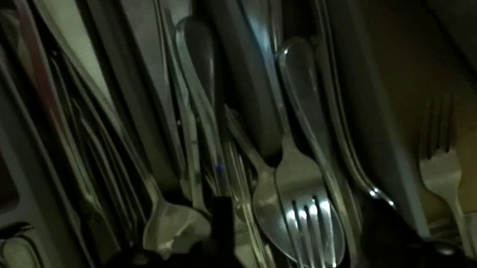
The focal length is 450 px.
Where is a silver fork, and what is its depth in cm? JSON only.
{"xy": [440, 168], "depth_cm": 27.2}
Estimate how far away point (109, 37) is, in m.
0.212
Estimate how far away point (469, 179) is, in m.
0.282
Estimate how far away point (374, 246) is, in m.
0.156
